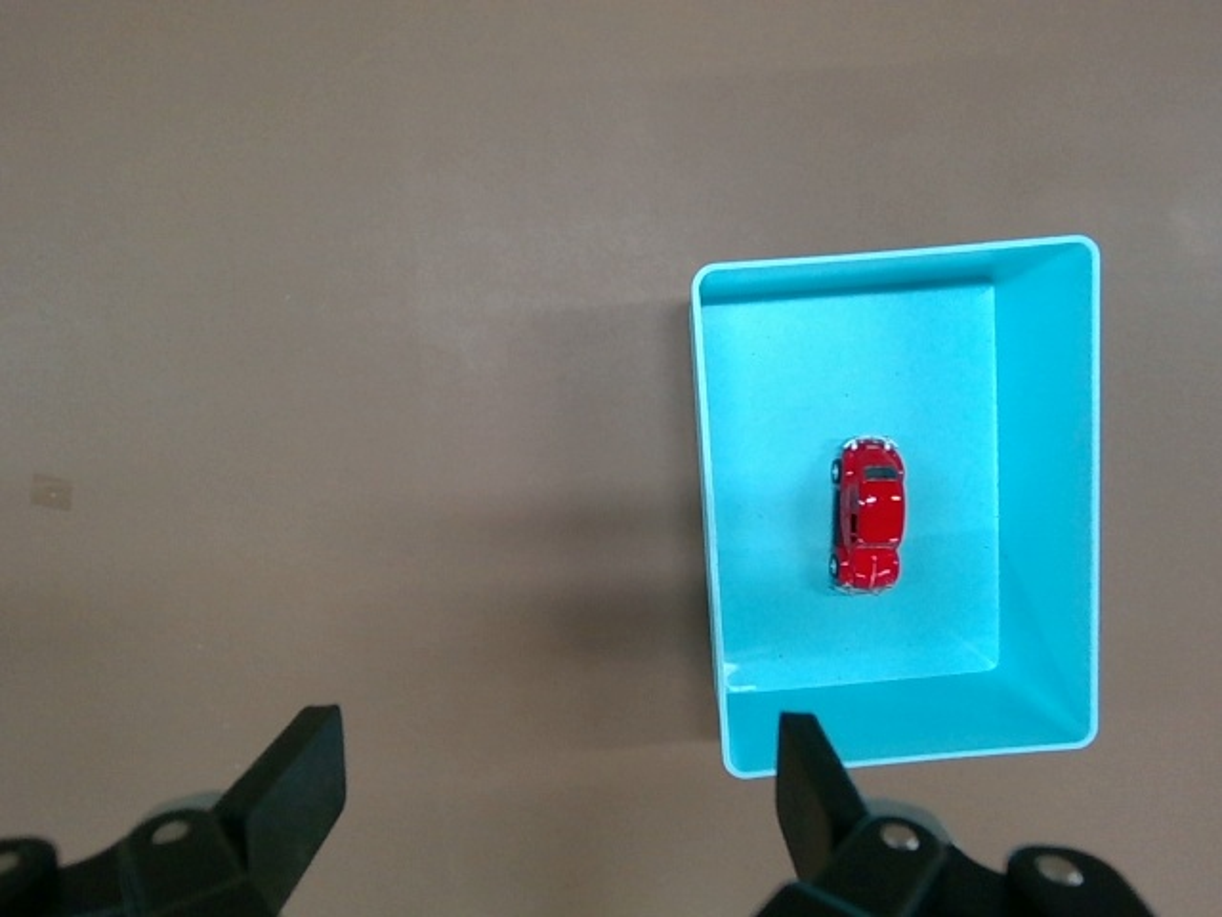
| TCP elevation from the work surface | 38.1 centimetres. |
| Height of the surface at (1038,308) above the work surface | 5.2 centimetres. |
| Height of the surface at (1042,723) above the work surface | 7.6 centimetres. |
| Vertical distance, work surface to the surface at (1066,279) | 8.3 centimetres. |
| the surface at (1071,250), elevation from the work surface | 9.0 centimetres. |
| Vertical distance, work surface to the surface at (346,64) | 0.0 centimetres. |
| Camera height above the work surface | 53.8 centimetres. |
